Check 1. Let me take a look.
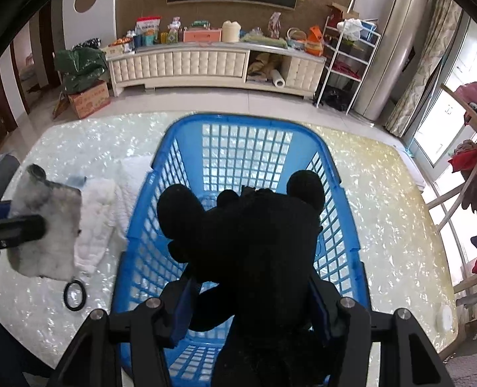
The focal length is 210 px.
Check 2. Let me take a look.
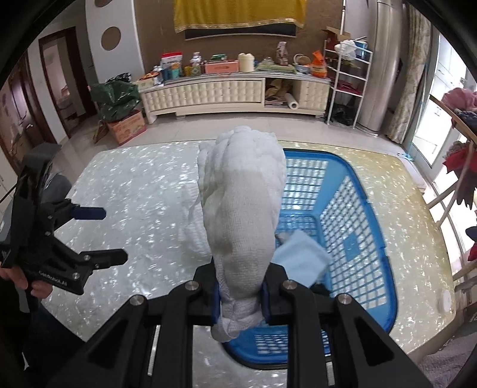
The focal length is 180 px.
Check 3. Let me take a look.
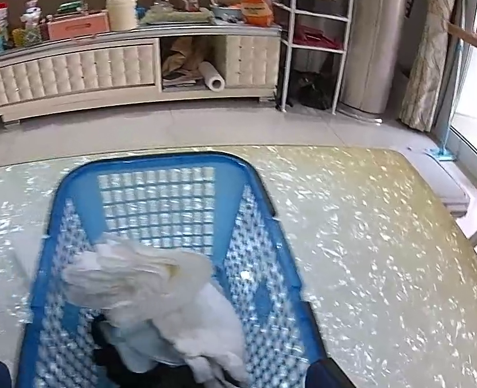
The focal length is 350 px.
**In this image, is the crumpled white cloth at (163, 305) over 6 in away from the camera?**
Yes

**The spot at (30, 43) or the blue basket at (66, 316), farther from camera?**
spot at (30, 43)

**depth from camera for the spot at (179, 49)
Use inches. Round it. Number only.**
67

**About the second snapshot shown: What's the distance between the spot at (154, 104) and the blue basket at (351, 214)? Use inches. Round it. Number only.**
70

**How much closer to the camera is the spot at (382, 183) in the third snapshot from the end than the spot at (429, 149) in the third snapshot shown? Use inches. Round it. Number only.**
54

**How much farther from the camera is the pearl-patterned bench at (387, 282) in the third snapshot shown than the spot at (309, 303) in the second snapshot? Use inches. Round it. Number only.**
13

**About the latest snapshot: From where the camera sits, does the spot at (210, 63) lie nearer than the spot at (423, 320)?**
No

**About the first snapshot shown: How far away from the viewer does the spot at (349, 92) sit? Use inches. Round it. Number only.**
57

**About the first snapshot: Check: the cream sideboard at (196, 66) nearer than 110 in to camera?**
Yes

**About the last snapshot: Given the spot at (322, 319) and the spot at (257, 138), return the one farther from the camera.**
spot at (257, 138)

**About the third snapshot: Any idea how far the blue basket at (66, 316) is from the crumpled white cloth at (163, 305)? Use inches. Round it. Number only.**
3

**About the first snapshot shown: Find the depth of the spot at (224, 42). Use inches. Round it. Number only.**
45

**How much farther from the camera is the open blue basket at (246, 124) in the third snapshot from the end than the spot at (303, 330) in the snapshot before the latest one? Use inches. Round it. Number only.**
7

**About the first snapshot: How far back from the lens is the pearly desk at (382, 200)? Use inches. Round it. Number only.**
13

